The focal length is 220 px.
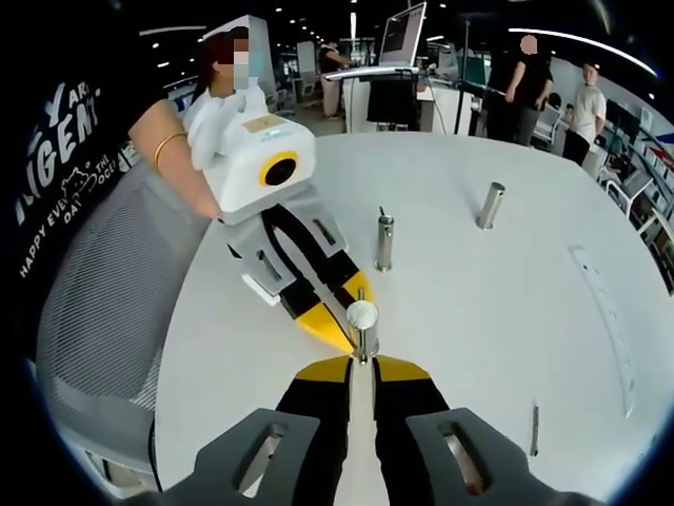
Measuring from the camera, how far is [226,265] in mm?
249

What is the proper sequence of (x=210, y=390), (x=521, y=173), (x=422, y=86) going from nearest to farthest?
(x=210, y=390) → (x=521, y=173) → (x=422, y=86)

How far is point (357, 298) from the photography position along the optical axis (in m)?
0.166

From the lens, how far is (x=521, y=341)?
0.160 m

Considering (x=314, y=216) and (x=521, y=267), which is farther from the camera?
(x=521, y=267)

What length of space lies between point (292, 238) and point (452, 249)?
0.177m

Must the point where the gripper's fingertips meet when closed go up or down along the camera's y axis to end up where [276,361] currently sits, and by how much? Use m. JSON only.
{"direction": "down", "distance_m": 0.028}

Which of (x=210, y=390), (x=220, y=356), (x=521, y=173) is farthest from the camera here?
(x=521, y=173)

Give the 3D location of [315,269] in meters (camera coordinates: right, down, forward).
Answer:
(-0.028, 0.009, 0.179)

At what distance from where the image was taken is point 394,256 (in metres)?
0.241

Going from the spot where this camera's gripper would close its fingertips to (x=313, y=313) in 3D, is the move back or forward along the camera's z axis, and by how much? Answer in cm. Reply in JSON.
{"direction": "forward", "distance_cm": 2.1}

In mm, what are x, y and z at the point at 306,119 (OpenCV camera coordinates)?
(-744, -2361, 3239)

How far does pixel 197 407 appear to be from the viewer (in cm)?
13.7

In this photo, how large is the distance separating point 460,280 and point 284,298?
17.4cm

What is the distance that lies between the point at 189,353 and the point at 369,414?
18.8 cm

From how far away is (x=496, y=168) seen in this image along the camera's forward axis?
0.380 m

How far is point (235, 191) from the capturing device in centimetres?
11.3

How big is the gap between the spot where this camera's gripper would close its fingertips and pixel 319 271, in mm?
76

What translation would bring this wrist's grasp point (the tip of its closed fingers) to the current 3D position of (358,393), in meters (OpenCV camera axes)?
(0.002, 0.045, 0.028)

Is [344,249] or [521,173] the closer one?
[344,249]

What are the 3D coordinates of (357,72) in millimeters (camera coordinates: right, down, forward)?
(18, -497, 445)

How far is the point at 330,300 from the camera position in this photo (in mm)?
211

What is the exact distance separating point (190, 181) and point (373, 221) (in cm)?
21.4

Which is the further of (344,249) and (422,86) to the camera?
(422,86)

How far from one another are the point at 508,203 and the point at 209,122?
0.401m

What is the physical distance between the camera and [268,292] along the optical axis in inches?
5.62

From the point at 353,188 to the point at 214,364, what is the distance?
0.300 metres
